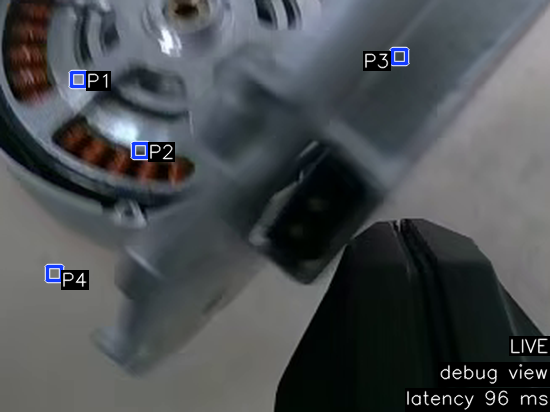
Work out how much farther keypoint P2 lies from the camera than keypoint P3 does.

6.0cm

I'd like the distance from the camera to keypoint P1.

14.3cm

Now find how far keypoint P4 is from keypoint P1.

4.1cm

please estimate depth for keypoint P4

14.6cm

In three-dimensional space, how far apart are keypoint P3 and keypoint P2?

7.4cm

